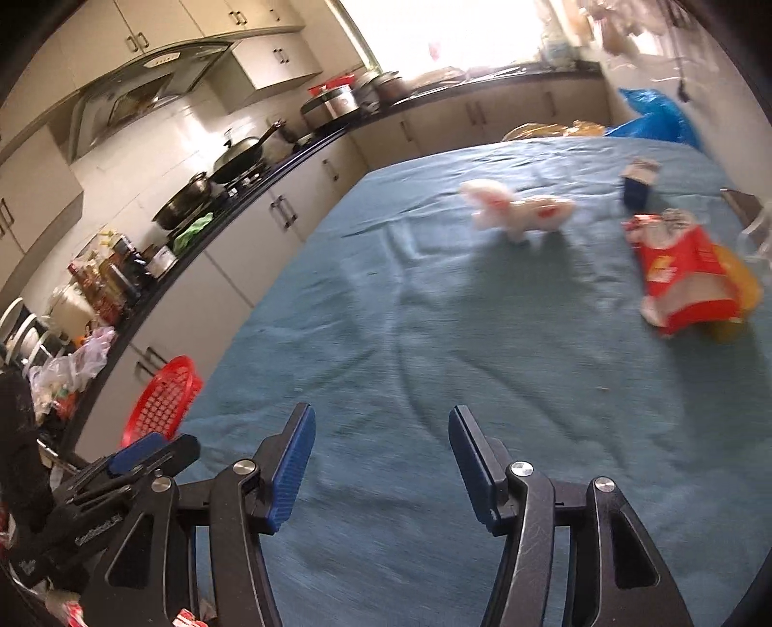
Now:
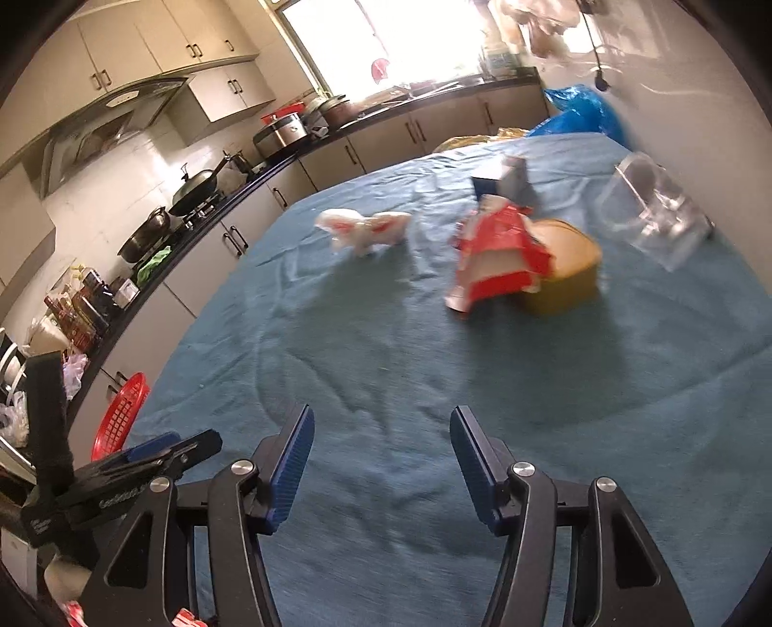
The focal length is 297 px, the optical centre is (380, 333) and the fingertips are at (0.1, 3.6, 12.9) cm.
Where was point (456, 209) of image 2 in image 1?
[603, 205]
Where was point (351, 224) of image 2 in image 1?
[507, 202]
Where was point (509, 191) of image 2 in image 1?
[651, 198]
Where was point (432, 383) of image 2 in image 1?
[653, 407]
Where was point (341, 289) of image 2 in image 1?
[499, 278]
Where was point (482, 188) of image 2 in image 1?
[632, 190]
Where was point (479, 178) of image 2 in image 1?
[631, 180]
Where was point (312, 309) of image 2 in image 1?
[468, 300]
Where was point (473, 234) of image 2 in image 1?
[665, 245]
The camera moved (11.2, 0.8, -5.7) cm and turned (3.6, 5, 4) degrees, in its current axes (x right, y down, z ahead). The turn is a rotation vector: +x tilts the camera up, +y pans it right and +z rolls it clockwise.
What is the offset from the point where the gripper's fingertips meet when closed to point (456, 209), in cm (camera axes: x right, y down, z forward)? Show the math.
In image 1: (603, 205)
Lens distortion: too large to triangulate
Depth by eye ≈ 30.3 cm
Right of the camera ≈ 8.4 cm
Down from the camera ≈ -13.8 cm
From the fingertips = (right, down, depth) - fingertips = (8.4, -13.8, 30.3) - (0.1, 3.6, 12.9) = (8.3, -17.4, 17.4) cm
Is that point where the fingertips would close? no
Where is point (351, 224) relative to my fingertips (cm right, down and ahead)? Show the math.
In image 1: (507, 202)
Lens distortion: too large to triangulate
Depth by eye ≈ 29.4 cm
Right of the camera ≈ -3.1 cm
Down from the camera ≈ -11.3 cm
From the fingertips = (right, down, depth) - fingertips = (-3.1, -11.3, 29.4) - (0.1, 3.6, 12.9) = (-3.2, -14.9, 16.5) cm
Is that point where the fingertips would close? no
